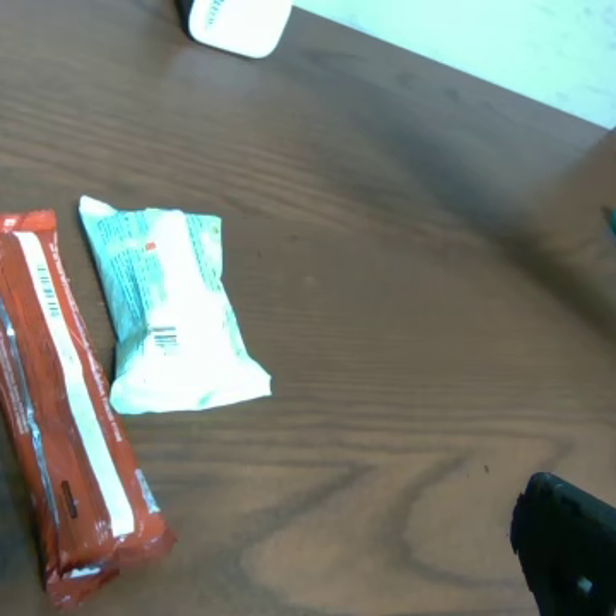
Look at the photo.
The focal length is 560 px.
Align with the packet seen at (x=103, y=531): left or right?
Left
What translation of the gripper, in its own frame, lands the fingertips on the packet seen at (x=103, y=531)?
0.053 metres to the left, 0.095 metres down and 0.080 metres forward
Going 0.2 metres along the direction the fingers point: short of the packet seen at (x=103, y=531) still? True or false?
False
